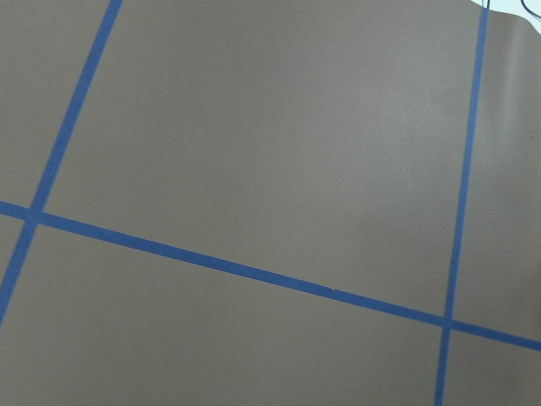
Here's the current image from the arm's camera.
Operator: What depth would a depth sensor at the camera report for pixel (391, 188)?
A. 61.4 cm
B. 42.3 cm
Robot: B
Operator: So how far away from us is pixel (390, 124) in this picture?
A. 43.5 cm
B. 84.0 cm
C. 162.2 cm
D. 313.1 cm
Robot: A
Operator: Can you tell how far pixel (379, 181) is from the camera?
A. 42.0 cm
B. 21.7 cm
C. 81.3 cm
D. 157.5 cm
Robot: A
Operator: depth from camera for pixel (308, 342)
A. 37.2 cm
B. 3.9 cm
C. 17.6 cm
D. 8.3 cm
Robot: A
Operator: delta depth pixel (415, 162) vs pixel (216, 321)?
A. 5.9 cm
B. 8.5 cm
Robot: B
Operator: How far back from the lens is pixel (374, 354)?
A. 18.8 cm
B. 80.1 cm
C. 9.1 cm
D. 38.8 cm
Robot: D
